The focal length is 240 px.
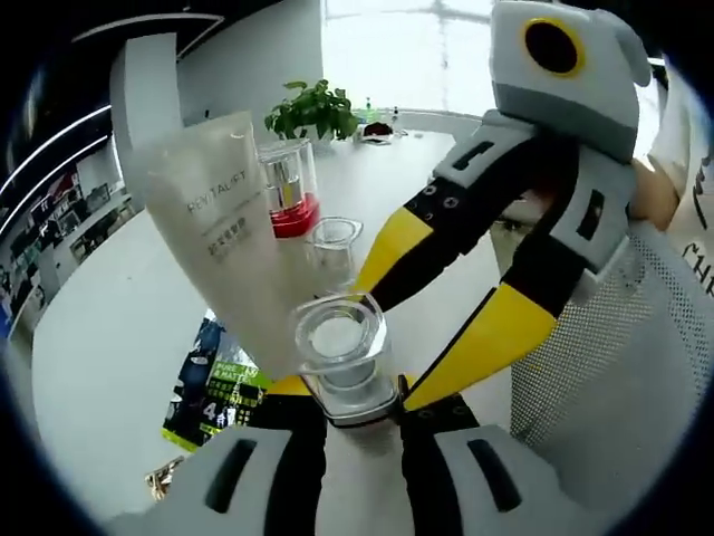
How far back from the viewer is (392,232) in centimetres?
8.7

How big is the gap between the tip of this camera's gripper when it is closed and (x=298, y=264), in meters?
0.062

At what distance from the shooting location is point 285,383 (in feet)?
0.308

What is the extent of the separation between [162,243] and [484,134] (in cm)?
58.0

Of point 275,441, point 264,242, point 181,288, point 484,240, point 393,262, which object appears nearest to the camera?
point 275,441

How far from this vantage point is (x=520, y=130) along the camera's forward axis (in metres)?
0.080

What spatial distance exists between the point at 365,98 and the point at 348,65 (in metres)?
0.429

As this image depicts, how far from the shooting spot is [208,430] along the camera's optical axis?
12.7 centimetres

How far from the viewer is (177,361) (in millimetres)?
178

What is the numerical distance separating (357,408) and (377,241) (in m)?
0.061

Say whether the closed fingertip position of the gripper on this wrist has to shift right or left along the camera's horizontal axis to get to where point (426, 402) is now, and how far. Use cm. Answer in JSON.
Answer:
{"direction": "right", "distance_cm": 2.1}

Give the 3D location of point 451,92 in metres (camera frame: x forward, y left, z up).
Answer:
(1.673, -0.847, 1.663)

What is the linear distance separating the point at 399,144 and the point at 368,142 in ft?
0.524

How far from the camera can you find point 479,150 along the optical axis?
88 mm

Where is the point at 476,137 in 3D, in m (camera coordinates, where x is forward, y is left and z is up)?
(0.093, -0.056, 0.063)

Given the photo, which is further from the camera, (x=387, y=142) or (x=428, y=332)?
(x=387, y=142)

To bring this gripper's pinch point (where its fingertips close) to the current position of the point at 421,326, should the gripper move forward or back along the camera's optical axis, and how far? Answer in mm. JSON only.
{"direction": "forward", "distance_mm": 92}

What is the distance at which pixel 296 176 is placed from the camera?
0.120 m

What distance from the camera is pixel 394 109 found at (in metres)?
1.413

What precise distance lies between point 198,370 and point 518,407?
29.8cm

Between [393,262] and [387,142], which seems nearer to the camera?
[393,262]

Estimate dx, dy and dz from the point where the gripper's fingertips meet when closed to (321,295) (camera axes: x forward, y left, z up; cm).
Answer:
(1.0, 2.1, 3.4)

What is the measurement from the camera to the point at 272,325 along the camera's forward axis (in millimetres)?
114

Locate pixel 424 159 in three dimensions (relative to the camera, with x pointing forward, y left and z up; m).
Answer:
(0.745, -0.217, 0.376)

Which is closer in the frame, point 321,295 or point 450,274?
point 321,295

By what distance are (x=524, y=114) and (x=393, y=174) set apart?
0.543m

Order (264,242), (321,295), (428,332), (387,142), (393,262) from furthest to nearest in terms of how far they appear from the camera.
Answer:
(387,142)
(428,332)
(321,295)
(264,242)
(393,262)
